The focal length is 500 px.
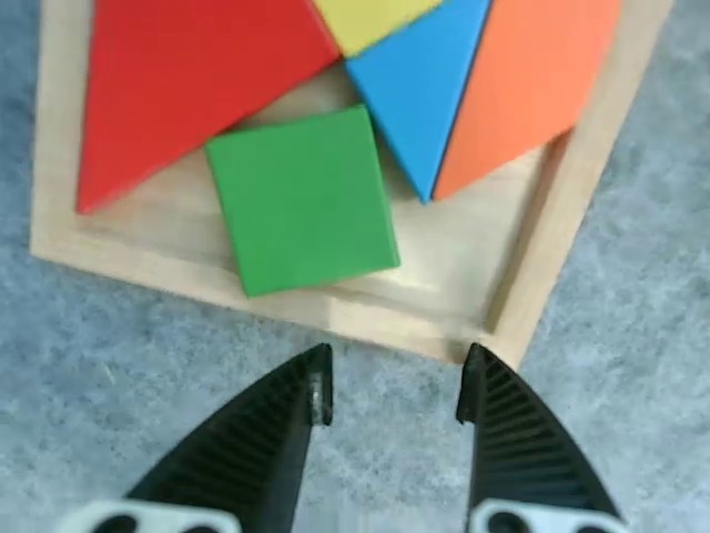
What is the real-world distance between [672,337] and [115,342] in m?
0.146

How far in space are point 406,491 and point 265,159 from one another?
4.07 inches

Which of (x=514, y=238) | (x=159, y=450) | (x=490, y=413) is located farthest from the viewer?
(x=159, y=450)

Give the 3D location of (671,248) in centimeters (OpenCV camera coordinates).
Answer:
(7.4, -0.5, 12.3)

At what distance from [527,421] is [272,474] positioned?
48mm

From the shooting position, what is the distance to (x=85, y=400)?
13.8cm

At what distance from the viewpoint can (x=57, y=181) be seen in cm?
11.1

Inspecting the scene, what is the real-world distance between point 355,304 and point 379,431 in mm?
41

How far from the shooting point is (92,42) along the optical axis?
0.330 feet

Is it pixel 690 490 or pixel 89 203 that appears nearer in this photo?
pixel 89 203

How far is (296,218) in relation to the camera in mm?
110

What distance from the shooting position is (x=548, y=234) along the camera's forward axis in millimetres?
115

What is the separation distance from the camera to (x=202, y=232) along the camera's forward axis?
0.120m

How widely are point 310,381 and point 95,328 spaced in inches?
2.51

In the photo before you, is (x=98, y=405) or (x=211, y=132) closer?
(x=211, y=132)

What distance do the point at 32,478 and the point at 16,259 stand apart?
0.069 meters

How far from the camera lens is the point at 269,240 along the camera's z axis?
0.111 metres

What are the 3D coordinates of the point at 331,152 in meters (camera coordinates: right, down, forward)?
(-0.008, -0.024, 0.107)

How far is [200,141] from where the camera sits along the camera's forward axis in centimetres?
10.6

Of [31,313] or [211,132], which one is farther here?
[31,313]

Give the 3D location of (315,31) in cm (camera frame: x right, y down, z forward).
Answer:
(-1.0, -4.6, 9.9)

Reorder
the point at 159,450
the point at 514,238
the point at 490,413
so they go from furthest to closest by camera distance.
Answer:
1. the point at 159,450
2. the point at 514,238
3. the point at 490,413

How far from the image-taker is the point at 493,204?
11.7cm
